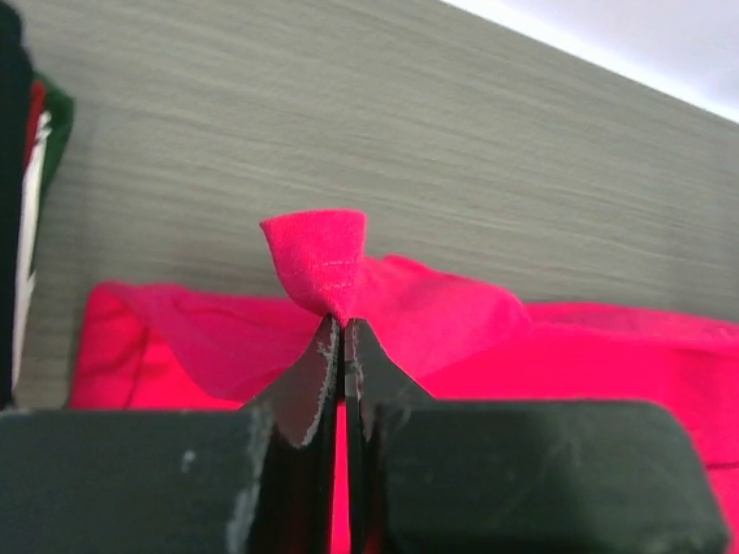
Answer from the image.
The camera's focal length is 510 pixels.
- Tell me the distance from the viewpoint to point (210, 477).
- I'd estimate 0.031 m.
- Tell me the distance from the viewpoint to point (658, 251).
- I'd estimate 0.501 m.
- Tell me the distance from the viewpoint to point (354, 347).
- I'd estimate 0.117 m.
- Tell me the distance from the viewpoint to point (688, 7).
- I'd estimate 0.472 m.
